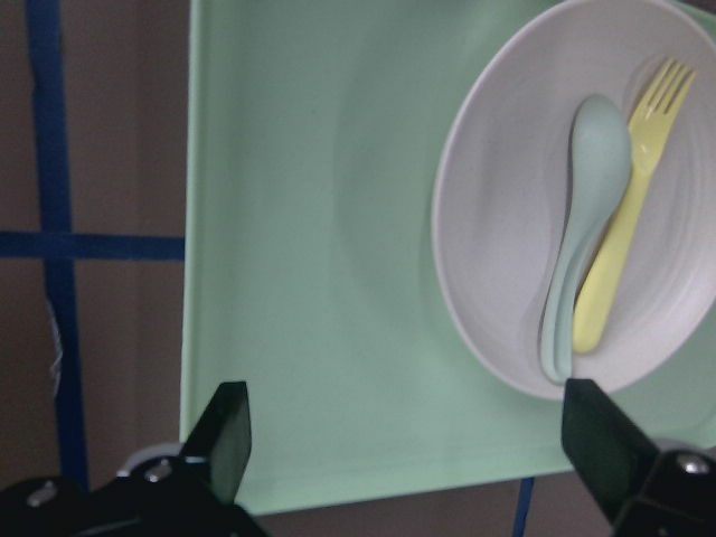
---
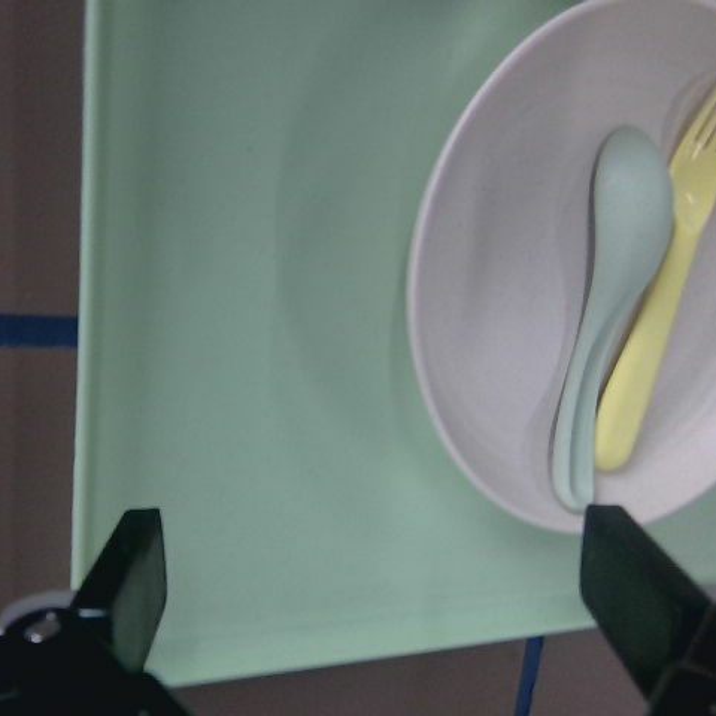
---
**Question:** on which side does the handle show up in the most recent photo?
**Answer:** right

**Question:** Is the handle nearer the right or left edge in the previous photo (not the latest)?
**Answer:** right

